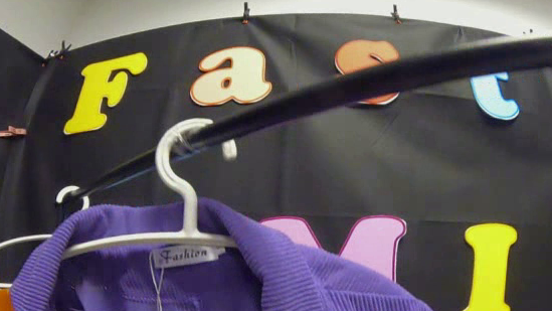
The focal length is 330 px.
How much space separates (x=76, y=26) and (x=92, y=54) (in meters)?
1.134

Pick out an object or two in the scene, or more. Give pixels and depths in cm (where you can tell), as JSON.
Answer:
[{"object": "white hanger", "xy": [192, 215]}, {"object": "black rail", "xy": [457, 62], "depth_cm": 11.4}]

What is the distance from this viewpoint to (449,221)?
26.04 inches

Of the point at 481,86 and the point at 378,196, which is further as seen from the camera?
the point at 481,86

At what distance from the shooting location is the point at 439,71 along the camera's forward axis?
12.0 centimetres

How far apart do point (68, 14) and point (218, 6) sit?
1.135 metres

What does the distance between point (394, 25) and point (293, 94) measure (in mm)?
1009

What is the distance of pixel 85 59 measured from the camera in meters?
1.042

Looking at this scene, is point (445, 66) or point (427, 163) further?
point (427, 163)

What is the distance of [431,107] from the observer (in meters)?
0.800

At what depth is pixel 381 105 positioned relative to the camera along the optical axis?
81.5cm

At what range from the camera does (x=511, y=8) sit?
1460mm

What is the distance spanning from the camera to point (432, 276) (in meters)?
0.613

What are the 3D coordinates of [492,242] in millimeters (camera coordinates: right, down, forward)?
(527, 217, 629)

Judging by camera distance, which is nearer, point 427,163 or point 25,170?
point 427,163

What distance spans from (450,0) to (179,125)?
6.411ft

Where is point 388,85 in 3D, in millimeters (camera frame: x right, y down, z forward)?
(49, -37, 135)

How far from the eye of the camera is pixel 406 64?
12.7 centimetres
